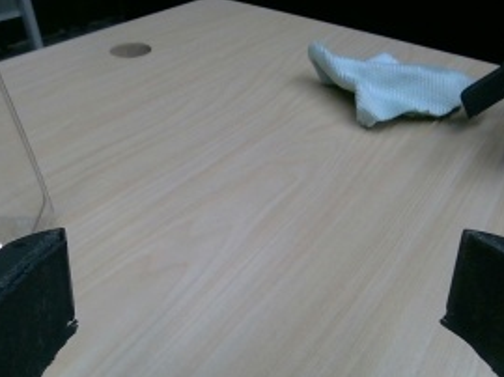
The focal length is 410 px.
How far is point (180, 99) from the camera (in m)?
0.392
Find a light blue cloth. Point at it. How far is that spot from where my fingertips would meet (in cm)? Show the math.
Where the fingertips would meet: pixel (258, 243), depth ≈ 11.4 cm
Light blue cloth: pixel (398, 90), depth ≈ 38.5 cm
Ahead = object depth − fingertip depth = 38.5 − 11.4 = 27.1 cm
Right of the fingertips ≈ 15.7 cm
Down from the fingertips ≈ -12.8 cm
Total distance = √(ahead² + right² + down²) = √(27.1² + 15.7² + (-12.8)²) = 33.8 cm
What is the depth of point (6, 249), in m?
0.082
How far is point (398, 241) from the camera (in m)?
0.256
